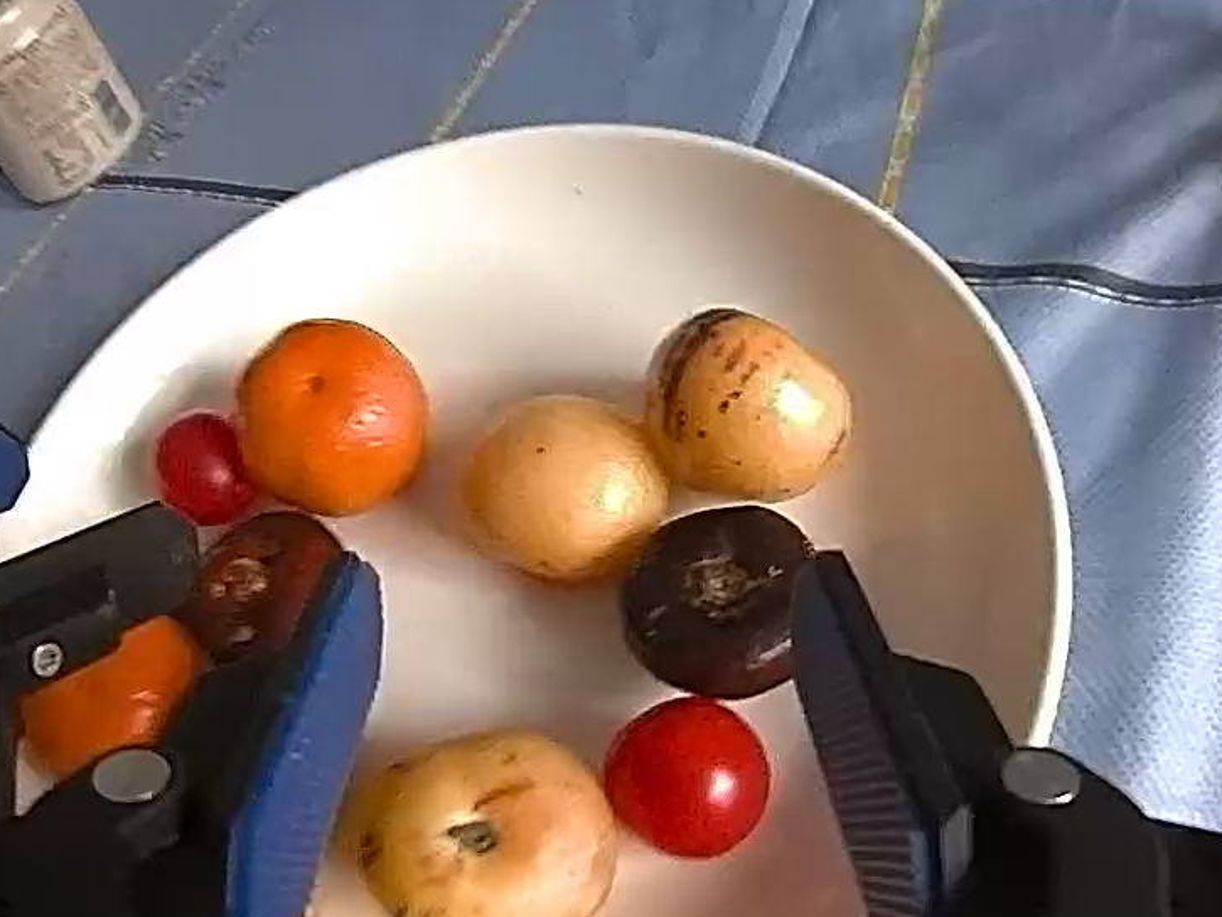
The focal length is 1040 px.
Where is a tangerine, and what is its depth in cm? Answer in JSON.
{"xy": [331, 403], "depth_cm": 22.9}
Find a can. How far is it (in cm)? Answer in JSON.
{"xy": [22, 53], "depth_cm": 34.2}
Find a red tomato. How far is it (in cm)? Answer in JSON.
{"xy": [686, 769], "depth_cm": 17.1}
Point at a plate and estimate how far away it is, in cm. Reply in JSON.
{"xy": [536, 258], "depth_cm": 28.8}
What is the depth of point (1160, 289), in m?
0.246
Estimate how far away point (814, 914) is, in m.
0.159
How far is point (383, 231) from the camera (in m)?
0.295
